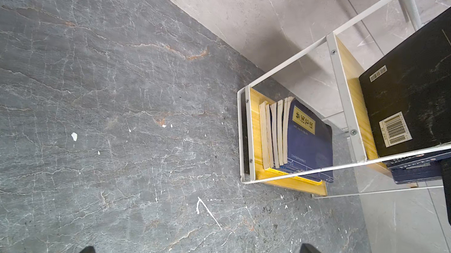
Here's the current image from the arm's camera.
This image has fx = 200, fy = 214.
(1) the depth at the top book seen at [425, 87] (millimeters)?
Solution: 253 mm.
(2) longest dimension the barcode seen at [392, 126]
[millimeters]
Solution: 37 mm.
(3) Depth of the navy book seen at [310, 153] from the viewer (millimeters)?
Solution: 431 mm.
